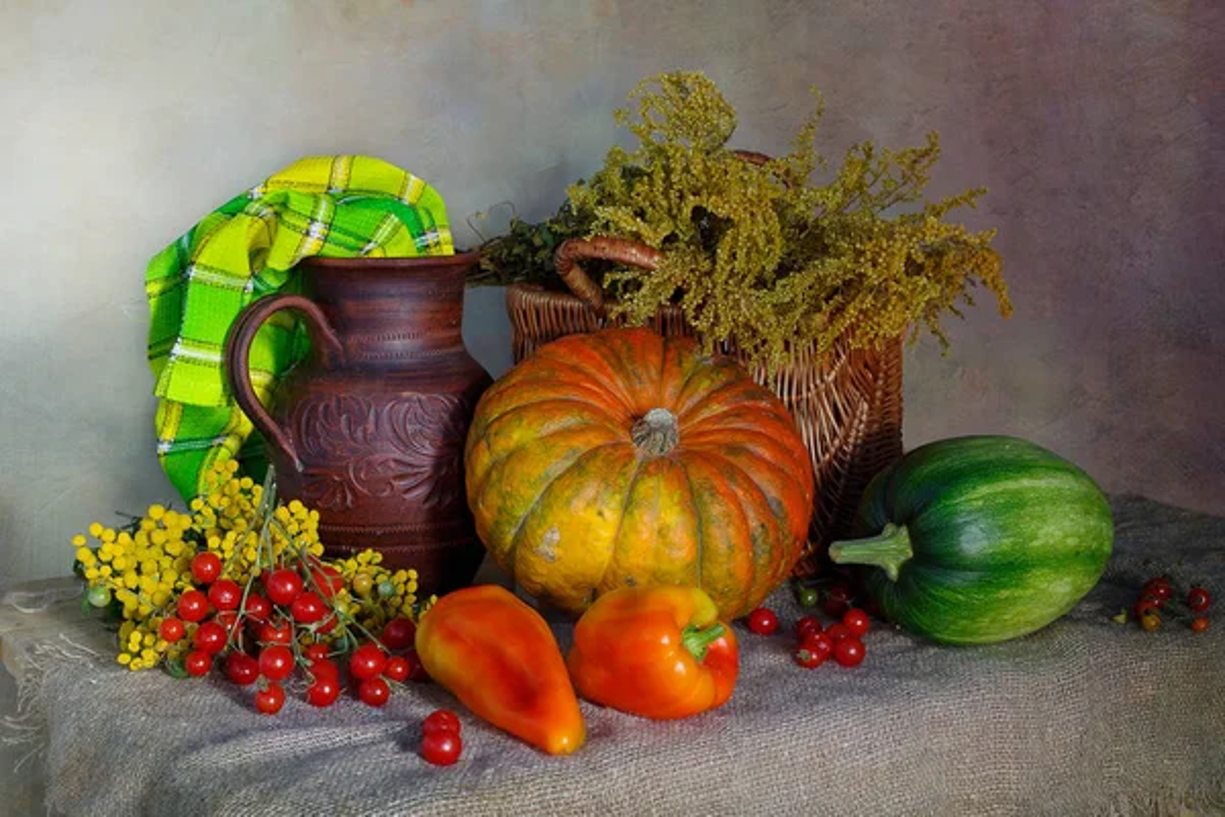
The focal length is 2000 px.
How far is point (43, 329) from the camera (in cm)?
158.9
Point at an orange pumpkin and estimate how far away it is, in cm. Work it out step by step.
Pixel: (638, 472)
Opposite edges: (466, 448), (809, 501)
Span in pixels = sqrt((809 - 466)**2 + (501 - 448)**2) = 347 px
Physical span ~ 24.1 cm
Distance from the camera = focal length * physical span / span in pixels = 2000 * 24.1 / 347 = 138.9 cm
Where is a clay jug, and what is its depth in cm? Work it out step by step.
Pixel: (376, 409)
Opposite edges: (344, 262), (421, 593)
Span in pixels = sqrt((421 - 344)**2 + (593 - 262)**2) = 340 px
Physical span ~ 24.6 cm
Distance from the camera = focal length * physical span / span in pixels = 2000 * 24.6 / 340 = 144.7 cm
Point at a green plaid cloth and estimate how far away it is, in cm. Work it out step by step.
Pixel: (260, 270)
Opposite edges: (158, 454), (378, 160)
Span in pixels = sqrt((378 - 158)**2 + (454 - 160)**2) = 367 px
Physical span ~ 27.8 cm
Distance from the camera = focal length * physical span / span in pixels = 2000 * 27.8 / 367 = 151.5 cm
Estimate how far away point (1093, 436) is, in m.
1.98
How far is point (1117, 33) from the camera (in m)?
1.89
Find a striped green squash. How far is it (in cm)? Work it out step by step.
Pixel: (981, 540)
Opposite edges: (829, 552), (1113, 527)
Span in pixels = sqrt((1113 - 829)**2 + (552 - 527)**2) = 285 px
Physical span ~ 19.9 cm
Distance from the camera = focal length * physical span / span in pixels = 2000 * 19.9 / 285 = 139.6 cm
